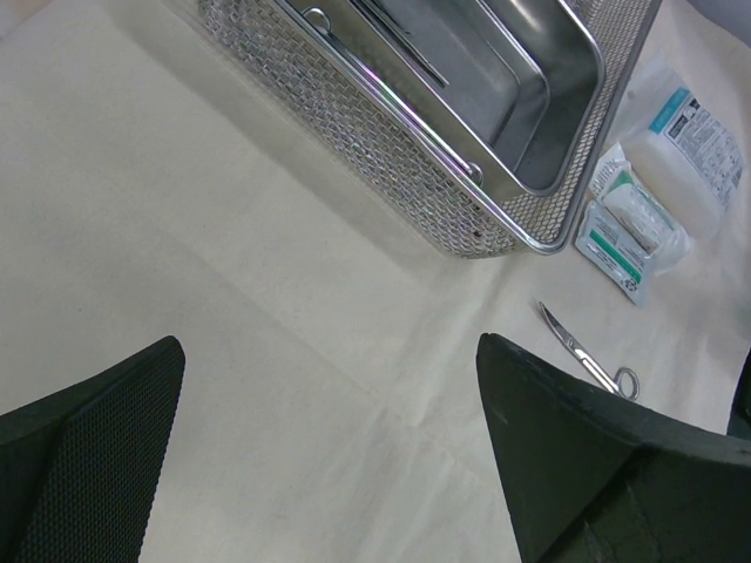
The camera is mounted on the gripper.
Relative to the end effector, the scissors at (579,352) falls on the right.
The approach-axis offset between the TCP and the cloth at (95,205) is 10.3 cm.
The scissors at (579,352) appears at a camera distance of 38.7 cm.
The left/right gap between the gripper fingers and the cloth at (95,205) measures 11.3 cm left.
